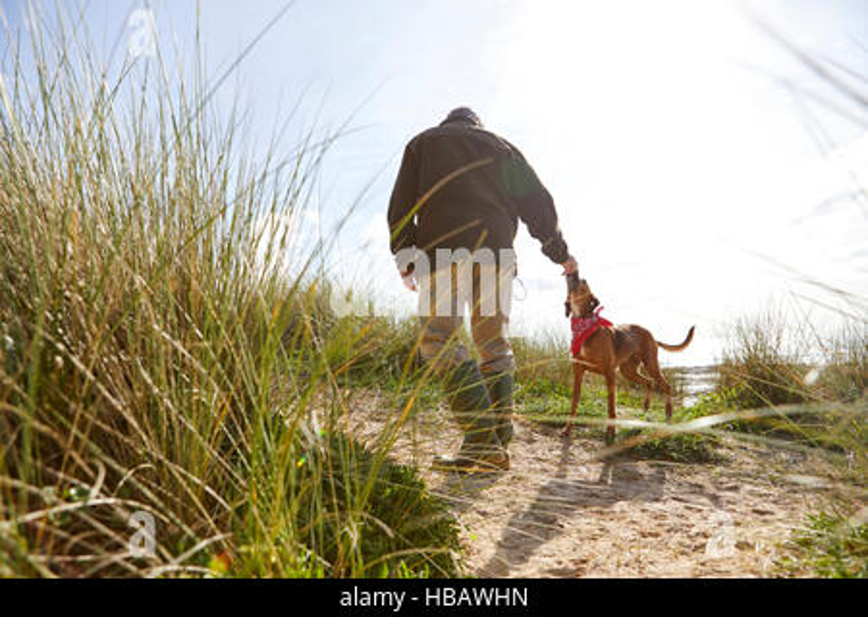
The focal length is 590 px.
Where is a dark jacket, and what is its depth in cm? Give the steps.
Pixel: (469, 195)
Opposite edges: (398, 178), (556, 214)
Size in pixels = sqrt((556 - 398)^2 + (214 - 178)^2) = 162 px
Physical size ≈ 74.5 cm
Distance = focal length * physical size / size in pixels = 590 * 74.5 / 162 = 271.3 cm
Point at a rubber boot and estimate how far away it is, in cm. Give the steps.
Pixel: (473, 425)
Opposite edges: (463, 363), (479, 471)
Size in pixels = sqrt((479 - 463)^2 + (471 - 363)^2) = 109 px
Physical size ≈ 44.0 cm
Distance = focal length * physical size / size in pixels = 590 * 44.0 / 109 = 238.2 cm
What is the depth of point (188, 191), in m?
1.584
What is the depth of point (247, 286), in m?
1.584
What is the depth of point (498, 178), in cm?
279.3
